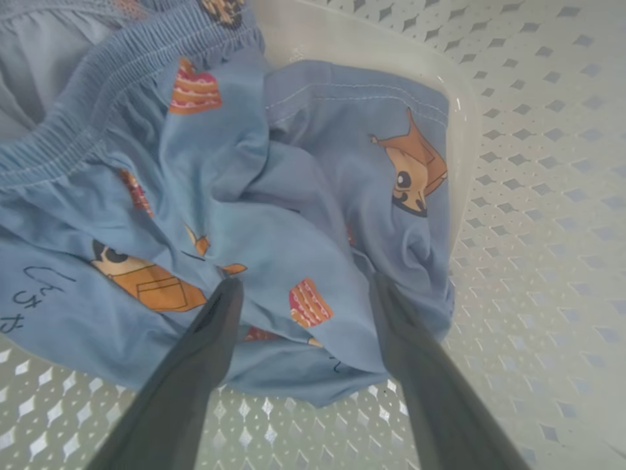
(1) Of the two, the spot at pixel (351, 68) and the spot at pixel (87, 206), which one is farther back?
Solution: That's the spot at pixel (351, 68).
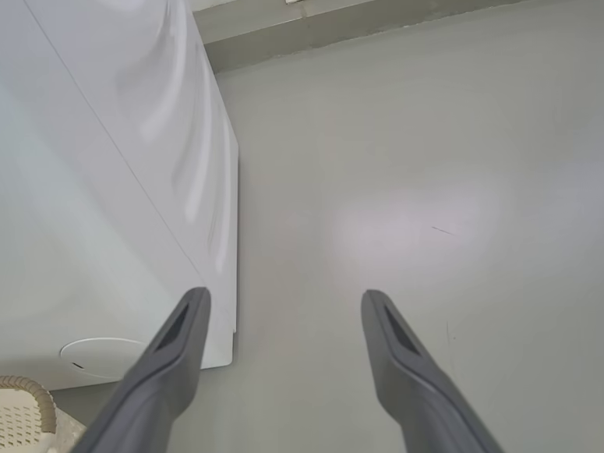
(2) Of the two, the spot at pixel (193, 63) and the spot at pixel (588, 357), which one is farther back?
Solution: That's the spot at pixel (193, 63).
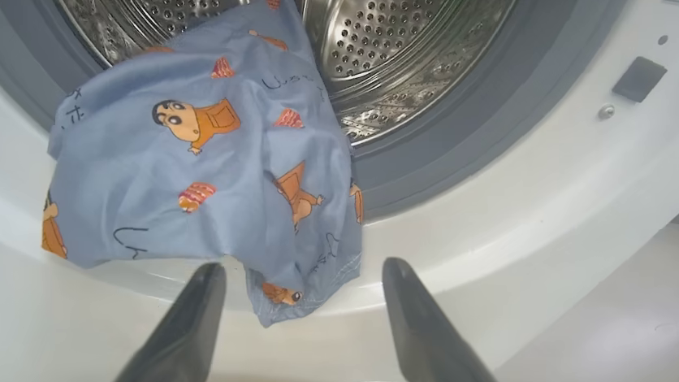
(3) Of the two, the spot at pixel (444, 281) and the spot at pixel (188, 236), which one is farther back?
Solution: That's the spot at pixel (444, 281).
